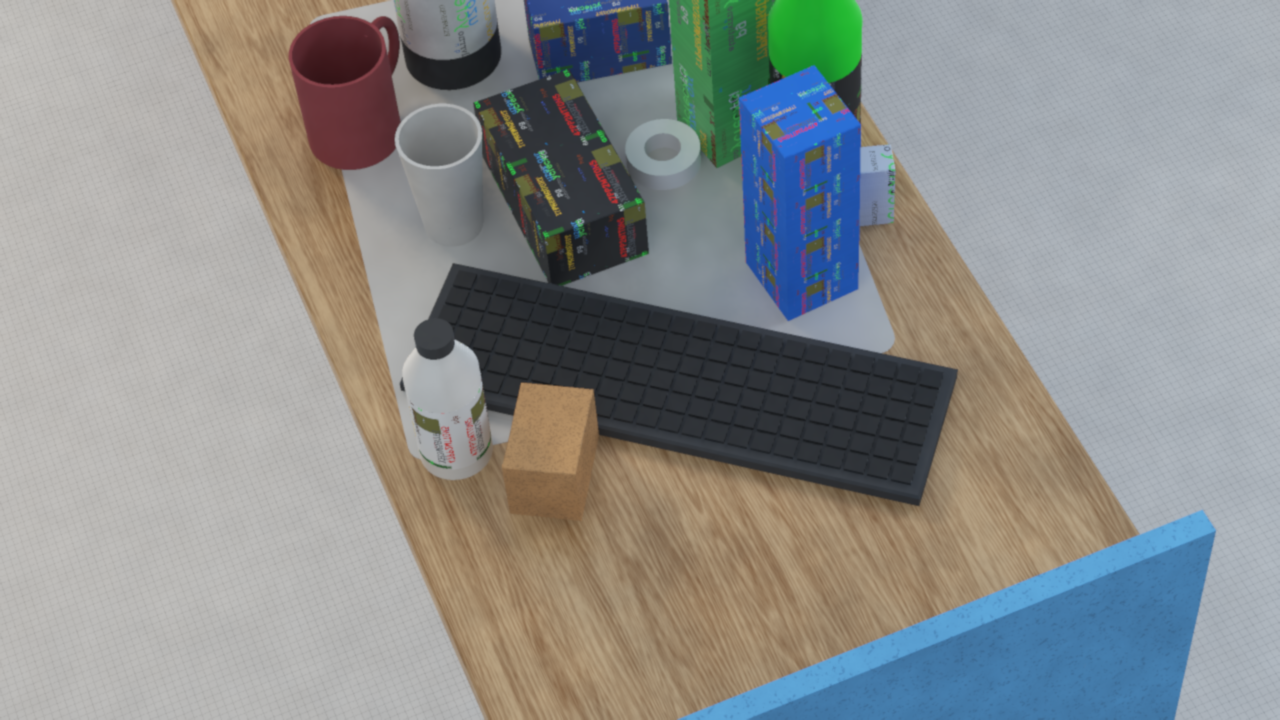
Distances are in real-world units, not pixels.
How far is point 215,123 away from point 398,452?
1.422 metres

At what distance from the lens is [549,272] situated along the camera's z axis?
7.150 ft

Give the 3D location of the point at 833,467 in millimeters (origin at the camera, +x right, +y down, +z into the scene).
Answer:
(152, 84, 2058)

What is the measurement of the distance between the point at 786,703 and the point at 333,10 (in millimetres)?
888

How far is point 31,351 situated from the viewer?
3222 millimetres

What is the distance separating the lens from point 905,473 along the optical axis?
2048mm

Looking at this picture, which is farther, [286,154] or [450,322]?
[286,154]

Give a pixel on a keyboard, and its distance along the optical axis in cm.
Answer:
[707, 382], 211.1 cm

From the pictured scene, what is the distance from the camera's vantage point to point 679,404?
210.0 centimetres

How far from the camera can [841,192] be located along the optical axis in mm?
2067

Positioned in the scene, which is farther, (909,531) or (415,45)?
(415,45)

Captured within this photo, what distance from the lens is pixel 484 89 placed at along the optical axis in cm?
233.9

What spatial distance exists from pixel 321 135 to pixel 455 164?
0.180 meters

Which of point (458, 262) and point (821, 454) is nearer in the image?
point (821, 454)

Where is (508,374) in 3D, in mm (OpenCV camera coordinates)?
(-107, 12, 2131)

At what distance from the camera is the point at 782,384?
210.6cm

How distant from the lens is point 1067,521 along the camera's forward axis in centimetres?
203.4

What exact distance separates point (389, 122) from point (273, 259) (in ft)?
3.432
